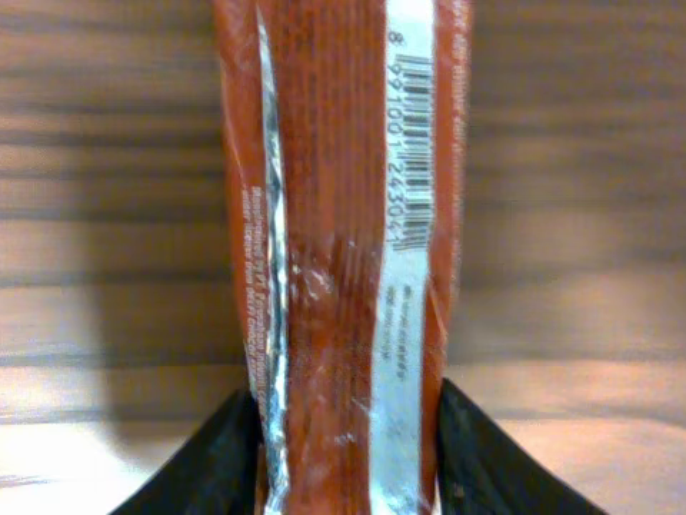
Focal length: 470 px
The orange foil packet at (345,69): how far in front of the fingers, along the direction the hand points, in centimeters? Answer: Still 0.6cm.
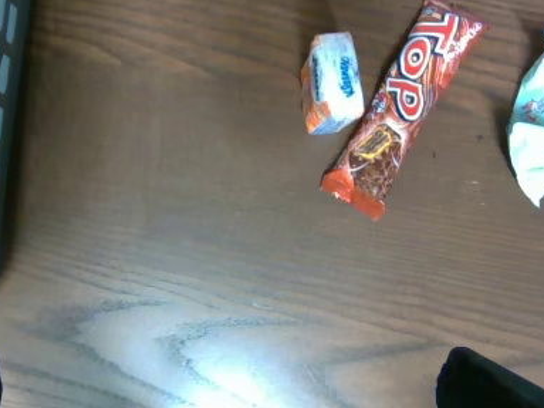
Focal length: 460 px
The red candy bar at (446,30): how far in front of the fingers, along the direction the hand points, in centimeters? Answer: Still 29.3cm.
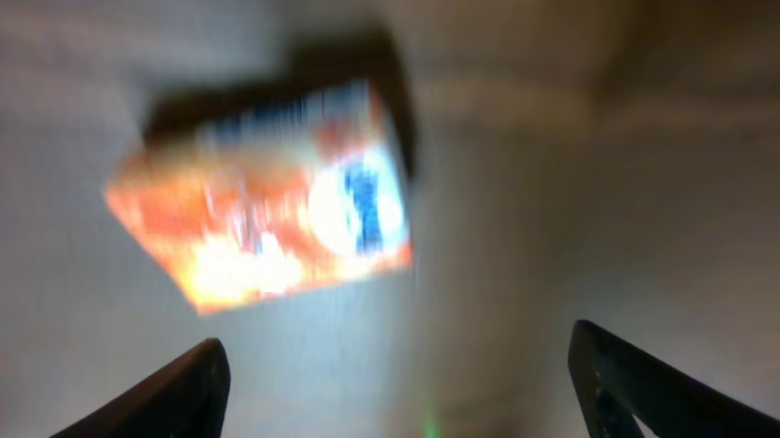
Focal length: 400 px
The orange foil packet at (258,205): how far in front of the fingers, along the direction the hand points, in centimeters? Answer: Still 2.1cm.
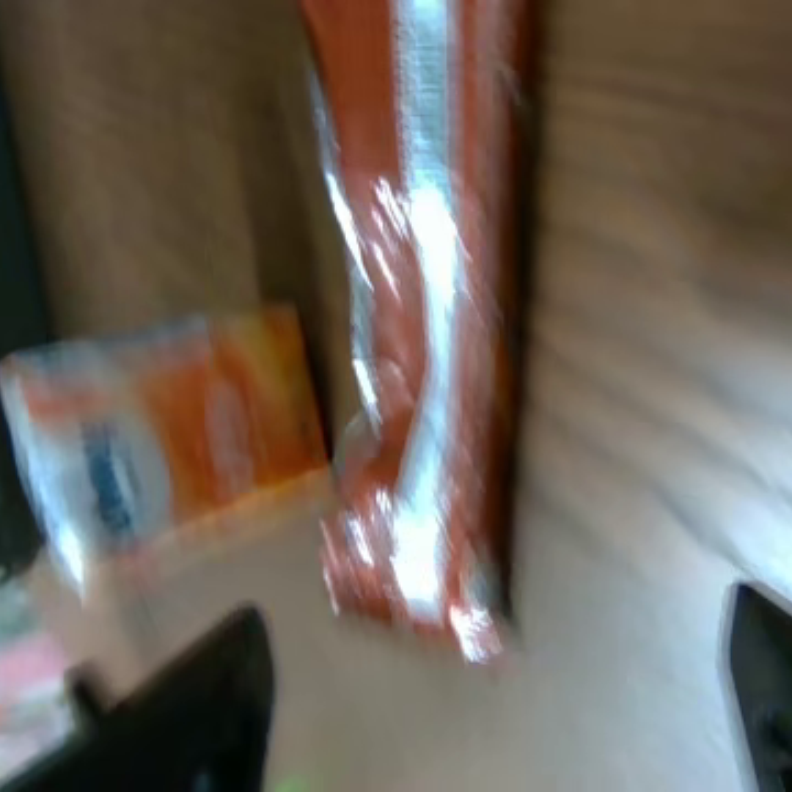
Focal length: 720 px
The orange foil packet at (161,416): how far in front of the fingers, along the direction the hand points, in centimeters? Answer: Still 8.7cm.
